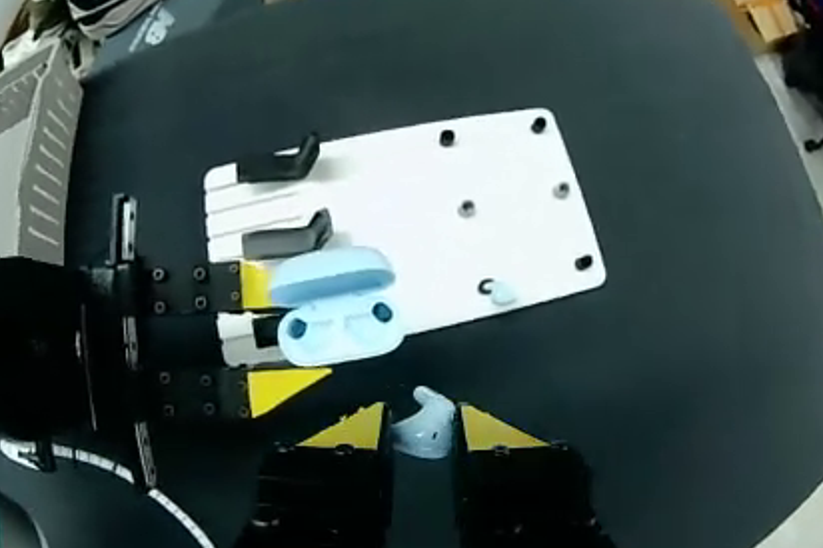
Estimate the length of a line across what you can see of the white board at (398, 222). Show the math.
True span ~ 15.7 cm
Endpoints: (380, 132), (420, 330)
Span in pixels = sqrt((420 - 380)**2 + (330 - 132)**2) = 202 px
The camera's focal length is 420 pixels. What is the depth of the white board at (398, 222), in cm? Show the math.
Depth = focal length * true span / span in pixels = 420 * 15.7 / 202 = 32.6 cm
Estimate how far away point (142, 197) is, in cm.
31.1
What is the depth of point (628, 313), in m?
0.313
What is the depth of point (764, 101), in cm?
39.2
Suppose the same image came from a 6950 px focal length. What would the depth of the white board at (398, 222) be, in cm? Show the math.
Depth = focal length * true span / span in pixels = 6950 * 15.7 / 202 = 540.2 cm
